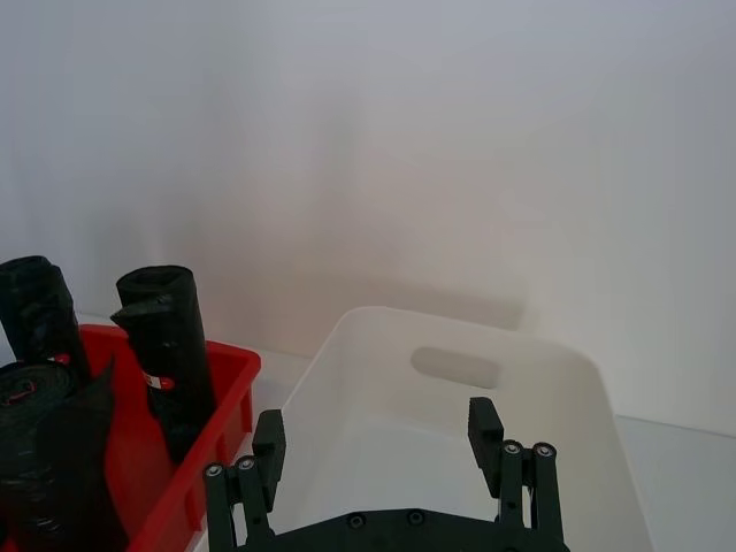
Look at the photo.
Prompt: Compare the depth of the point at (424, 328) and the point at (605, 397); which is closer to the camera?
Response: point at (605, 397)

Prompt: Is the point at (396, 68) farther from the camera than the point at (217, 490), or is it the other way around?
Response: point at (396, 68)

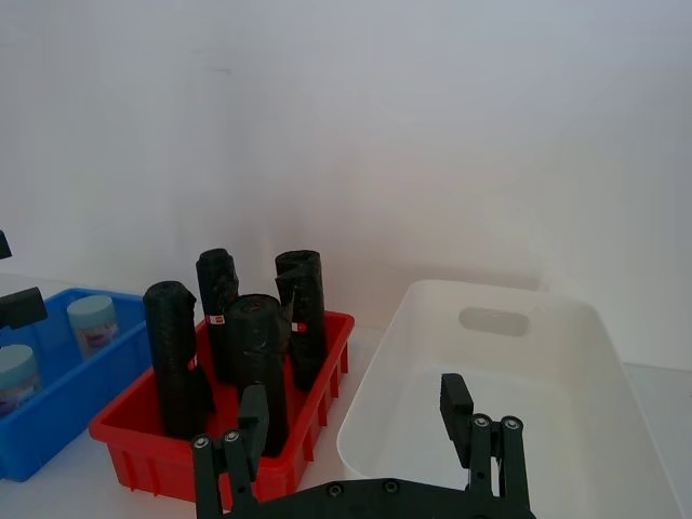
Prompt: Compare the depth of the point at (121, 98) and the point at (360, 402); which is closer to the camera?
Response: point at (360, 402)

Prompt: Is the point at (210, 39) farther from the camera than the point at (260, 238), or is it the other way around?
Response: point at (260, 238)

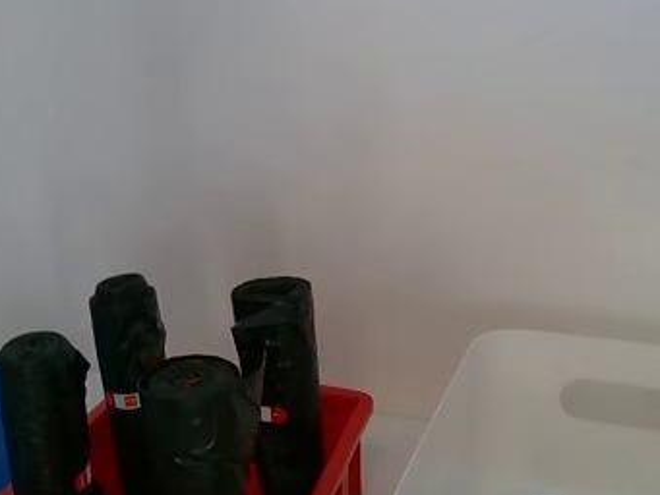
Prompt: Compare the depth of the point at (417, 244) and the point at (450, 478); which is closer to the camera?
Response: point at (450, 478)

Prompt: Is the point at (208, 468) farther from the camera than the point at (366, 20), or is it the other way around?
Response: point at (366, 20)

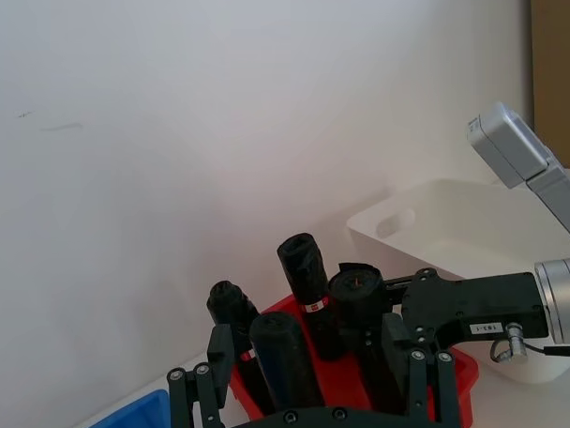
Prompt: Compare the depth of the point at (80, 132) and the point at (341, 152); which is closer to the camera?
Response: point at (80, 132)

